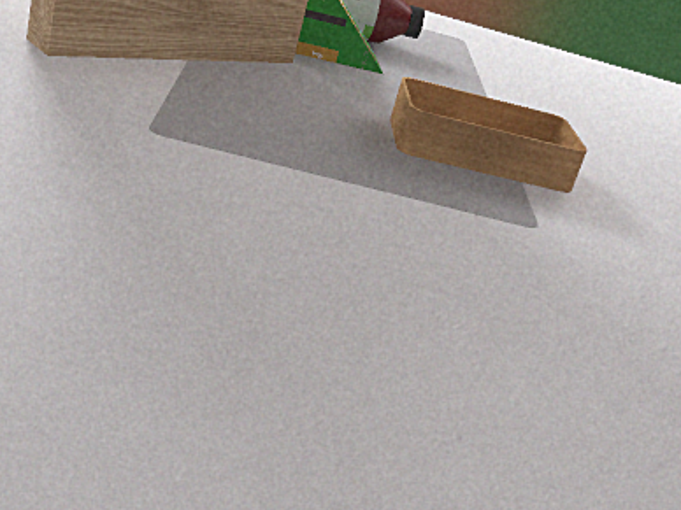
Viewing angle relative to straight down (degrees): 65 deg
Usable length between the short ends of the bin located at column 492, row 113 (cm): 13 cm
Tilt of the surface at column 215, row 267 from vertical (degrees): 90 deg
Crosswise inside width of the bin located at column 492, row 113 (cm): 8 cm
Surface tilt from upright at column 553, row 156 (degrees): 0 deg
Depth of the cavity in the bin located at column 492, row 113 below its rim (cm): 3 cm
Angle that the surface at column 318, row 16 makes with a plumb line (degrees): 0 deg
